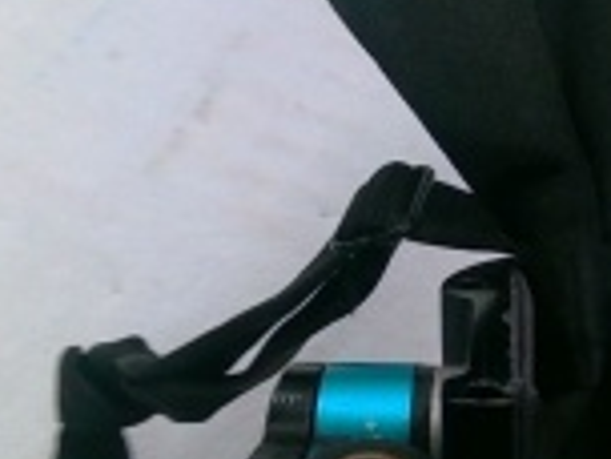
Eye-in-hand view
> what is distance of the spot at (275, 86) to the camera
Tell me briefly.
In this image, the depth of the spot at (275, 86) is roughly 22.6 cm.
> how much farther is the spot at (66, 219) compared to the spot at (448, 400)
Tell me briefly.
The extra depth of the spot at (66, 219) over the spot at (448, 400) is 13.4 cm.
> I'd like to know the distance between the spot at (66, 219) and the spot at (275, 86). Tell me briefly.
The Euclidean distance from the spot at (66, 219) to the spot at (275, 86) measures 5.8 cm.
